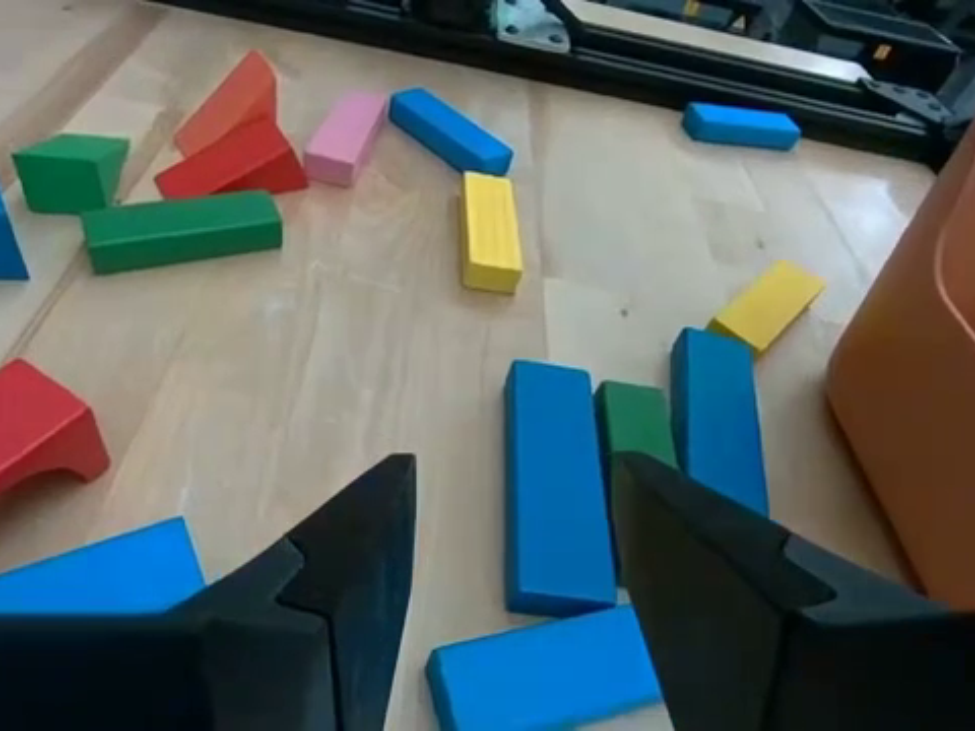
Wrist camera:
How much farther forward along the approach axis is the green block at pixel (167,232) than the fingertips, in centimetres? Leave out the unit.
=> 16
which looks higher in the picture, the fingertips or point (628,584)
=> the fingertips
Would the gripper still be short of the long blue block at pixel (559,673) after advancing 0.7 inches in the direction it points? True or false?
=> true
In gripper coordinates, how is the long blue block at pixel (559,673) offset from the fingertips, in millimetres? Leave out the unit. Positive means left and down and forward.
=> [-18, 79, 36]
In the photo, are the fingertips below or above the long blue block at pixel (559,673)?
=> above
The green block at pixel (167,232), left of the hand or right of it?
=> left
